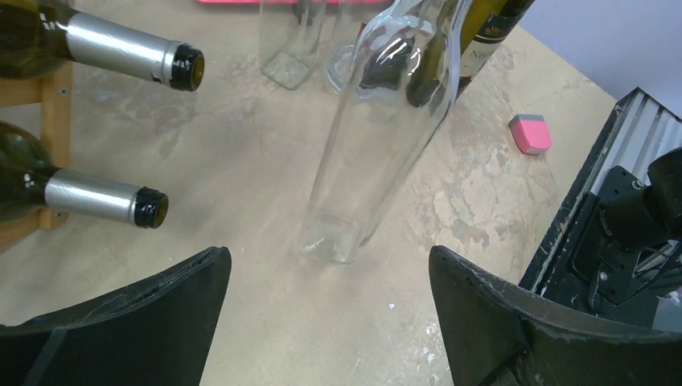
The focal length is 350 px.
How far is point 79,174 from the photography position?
238 mm

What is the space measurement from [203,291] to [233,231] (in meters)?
0.22

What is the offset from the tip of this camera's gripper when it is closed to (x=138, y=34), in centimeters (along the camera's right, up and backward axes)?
(-11.7, 12.3, -5.8)

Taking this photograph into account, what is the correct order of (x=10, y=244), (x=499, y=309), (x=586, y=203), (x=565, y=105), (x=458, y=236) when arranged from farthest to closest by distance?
(x=565, y=105), (x=586, y=203), (x=458, y=236), (x=10, y=244), (x=499, y=309)

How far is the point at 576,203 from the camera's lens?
17.59 inches

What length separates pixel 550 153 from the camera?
0.48 metres

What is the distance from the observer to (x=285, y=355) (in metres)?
0.30

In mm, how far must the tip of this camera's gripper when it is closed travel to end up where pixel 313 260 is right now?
190

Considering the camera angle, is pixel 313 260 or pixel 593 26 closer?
pixel 313 260

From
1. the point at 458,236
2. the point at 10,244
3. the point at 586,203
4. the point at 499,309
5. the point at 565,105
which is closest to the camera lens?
the point at 499,309

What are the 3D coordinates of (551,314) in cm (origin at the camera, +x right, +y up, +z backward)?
(4.6, -2.7, -7.7)

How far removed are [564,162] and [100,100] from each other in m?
0.57

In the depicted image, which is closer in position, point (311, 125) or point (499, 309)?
point (499, 309)

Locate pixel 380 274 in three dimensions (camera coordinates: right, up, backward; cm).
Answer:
(3.4, -7.9, -34.8)

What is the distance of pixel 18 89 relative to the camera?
0.23 meters

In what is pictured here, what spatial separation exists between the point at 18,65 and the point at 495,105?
0.50 metres

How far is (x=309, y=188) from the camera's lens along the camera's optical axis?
36.9cm

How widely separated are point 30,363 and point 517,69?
0.62 metres

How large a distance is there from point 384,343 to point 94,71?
16.15 inches

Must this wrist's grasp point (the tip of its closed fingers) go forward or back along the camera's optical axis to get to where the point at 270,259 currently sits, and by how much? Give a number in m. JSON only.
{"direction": "forward", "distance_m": 0.181}

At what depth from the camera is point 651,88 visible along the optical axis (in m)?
0.56

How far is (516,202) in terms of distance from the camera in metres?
0.43

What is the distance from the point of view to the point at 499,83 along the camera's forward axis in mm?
513

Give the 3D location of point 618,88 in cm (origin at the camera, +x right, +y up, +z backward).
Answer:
(46.4, 18.3, -58.1)

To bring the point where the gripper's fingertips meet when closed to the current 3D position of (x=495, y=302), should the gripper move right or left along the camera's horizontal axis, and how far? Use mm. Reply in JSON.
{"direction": "right", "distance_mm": 45}

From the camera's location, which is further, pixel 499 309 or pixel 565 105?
pixel 565 105

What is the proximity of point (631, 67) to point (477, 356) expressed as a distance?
0.67 m
